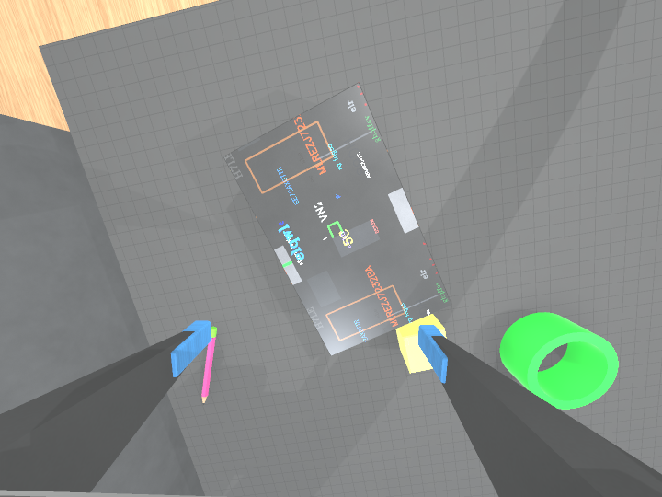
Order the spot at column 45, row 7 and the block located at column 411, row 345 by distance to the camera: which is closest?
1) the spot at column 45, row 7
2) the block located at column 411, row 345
2
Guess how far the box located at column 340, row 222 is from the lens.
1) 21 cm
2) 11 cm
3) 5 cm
1
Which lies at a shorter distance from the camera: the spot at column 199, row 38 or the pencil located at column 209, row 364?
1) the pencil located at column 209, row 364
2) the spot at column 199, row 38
2
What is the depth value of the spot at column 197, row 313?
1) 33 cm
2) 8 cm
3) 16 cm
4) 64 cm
1
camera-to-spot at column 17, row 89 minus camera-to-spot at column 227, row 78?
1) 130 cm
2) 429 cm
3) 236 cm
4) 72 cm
4
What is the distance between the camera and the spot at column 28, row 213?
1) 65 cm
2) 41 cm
2
